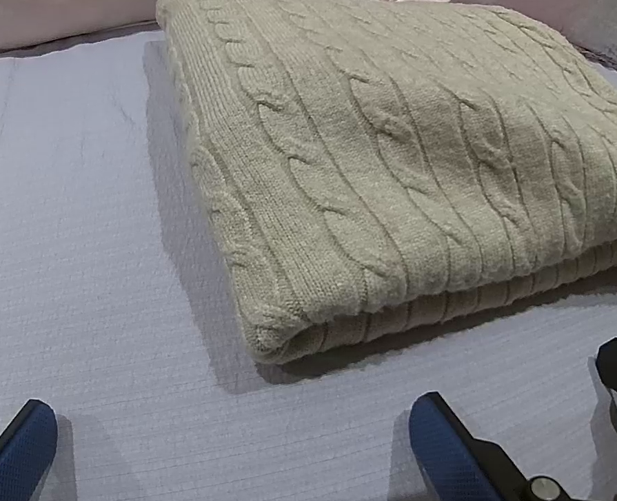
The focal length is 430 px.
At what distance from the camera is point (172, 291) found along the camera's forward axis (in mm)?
137

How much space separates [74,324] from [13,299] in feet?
0.096

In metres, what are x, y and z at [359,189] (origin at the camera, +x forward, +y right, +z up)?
(0.119, 0.015, 0.017)

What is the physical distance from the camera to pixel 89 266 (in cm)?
13.9

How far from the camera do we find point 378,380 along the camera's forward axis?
0.415 ft

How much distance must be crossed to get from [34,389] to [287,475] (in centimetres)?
8.2

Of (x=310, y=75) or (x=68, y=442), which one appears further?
(x=310, y=75)

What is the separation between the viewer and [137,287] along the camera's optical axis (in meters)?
0.136

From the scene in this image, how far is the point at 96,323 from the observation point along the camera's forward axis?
4.94 inches

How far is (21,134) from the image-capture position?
181 millimetres

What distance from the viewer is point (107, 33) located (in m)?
0.257

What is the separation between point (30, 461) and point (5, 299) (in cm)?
7.2

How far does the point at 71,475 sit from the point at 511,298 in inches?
6.19

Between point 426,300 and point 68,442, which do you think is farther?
point 426,300

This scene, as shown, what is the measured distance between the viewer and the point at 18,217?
14.9cm

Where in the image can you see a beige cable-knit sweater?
[427, 164]

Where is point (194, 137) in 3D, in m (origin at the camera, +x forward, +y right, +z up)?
(0.126, -0.034, 0.036)

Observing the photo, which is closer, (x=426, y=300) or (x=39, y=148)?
(x=426, y=300)
